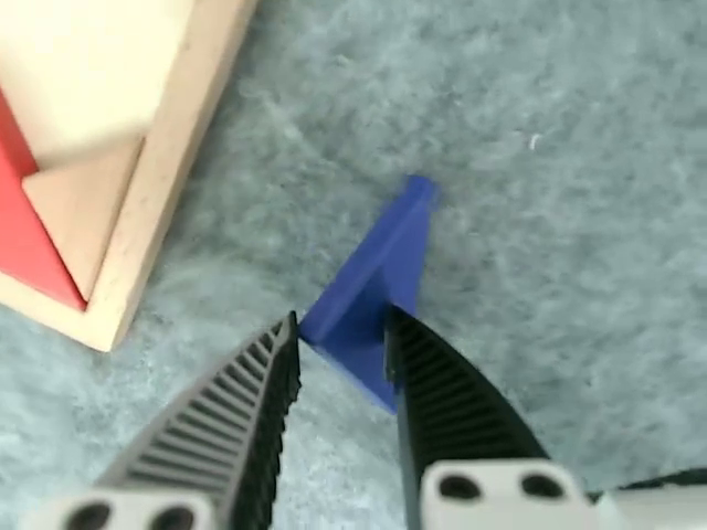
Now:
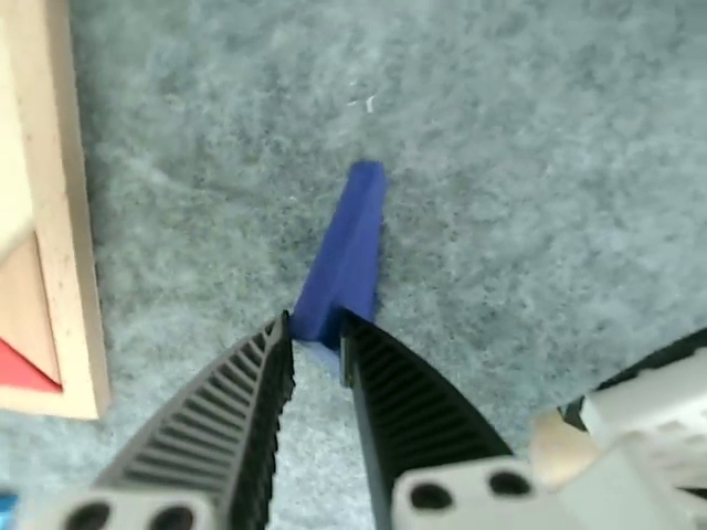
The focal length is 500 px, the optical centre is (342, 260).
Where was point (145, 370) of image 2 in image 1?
[178, 320]
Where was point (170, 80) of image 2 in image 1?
[349, 43]
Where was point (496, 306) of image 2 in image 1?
[560, 379]
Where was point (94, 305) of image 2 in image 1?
[161, 234]
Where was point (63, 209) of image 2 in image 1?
[186, 127]
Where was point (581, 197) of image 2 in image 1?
[687, 298]
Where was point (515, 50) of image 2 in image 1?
[686, 143]
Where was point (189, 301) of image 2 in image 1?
[259, 268]
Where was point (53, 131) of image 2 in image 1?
[214, 45]
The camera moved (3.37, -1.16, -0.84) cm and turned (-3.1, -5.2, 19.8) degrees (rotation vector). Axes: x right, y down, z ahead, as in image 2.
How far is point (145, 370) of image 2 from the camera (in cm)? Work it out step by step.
Match in image 1: (178, 320)
Lens distortion: small
Corrected for the turn = (178, 320) rotated by (3.1, 5.2, -19.8) degrees = (251, 335)
Parallax in x = 251 - 145 = 106 px
Pixels from centre = 251 - 342 = -91 px
Depth = (focal length · move right - pixels from centre · move ahead) / parallax = (500 · 3.37 - (-91) · (-0.84)) / 106 = (1685 - 76.44) / 106 = 1608.56 / 106 = 15.2 cm
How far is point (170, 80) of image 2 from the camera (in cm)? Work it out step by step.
Match in image 1: (349, 43)
Lens distortion: small
Corrected for the turn = (349, 43) rotated by (3.1, 5.2, -19.8) degrees = (314, 14)
Parallax in x = 314 - 170 = 144 px
Pixels from centre = 314 - 342 = -28 px
Depth = (focal length · move right - pixels from centre · move ahead) / parallax = (500 · 3.37 - (-28) · (-0.84)) / 144 = (1685 - 23.52) / 144 = 1661.48 / 144 = 11.5 cm
